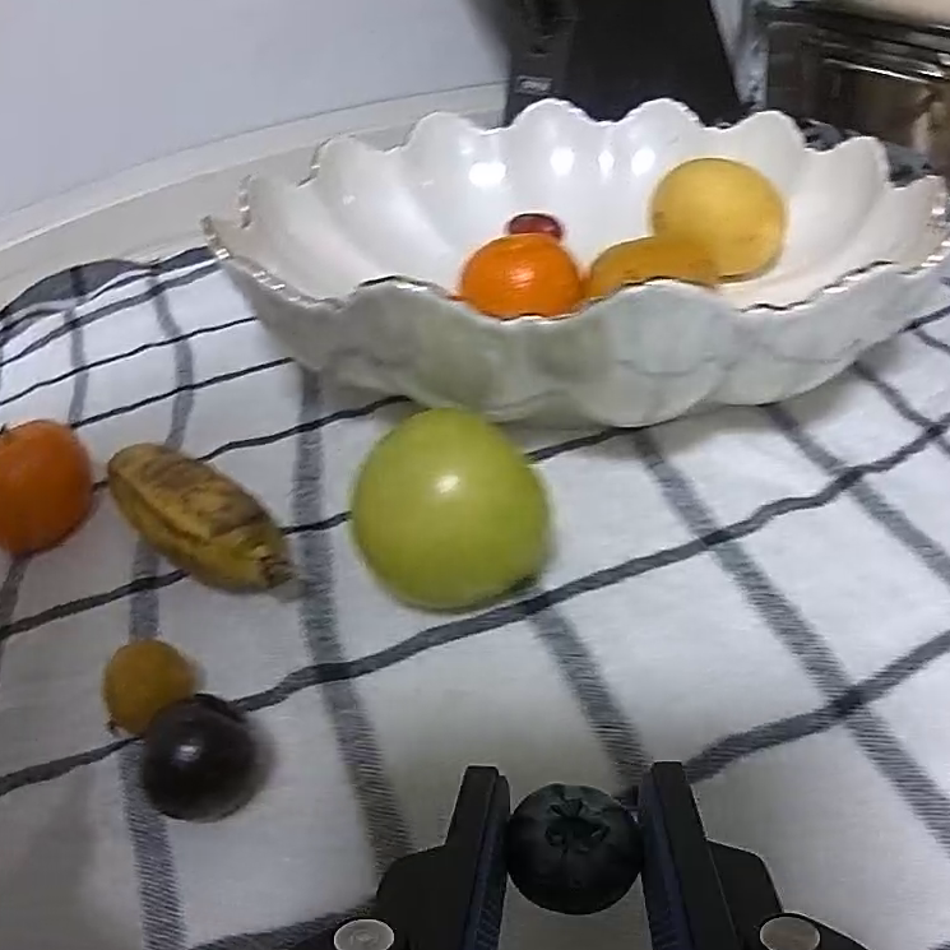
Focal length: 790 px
Could you tell me the width of the green apple? Roughly is fine.
About 46 millimetres
I'm trying to figure out if the orange or the green apple is closer to the camera. Which?
The green apple
Which is nearer to the camera, would you say: the small yellow fruit or the spotted banana?
The small yellow fruit
What's the depth to the blueberry? Roughly is fine.
About 103 millimetres
depth check: the black knife block vs the dark plum, which is farther
The black knife block
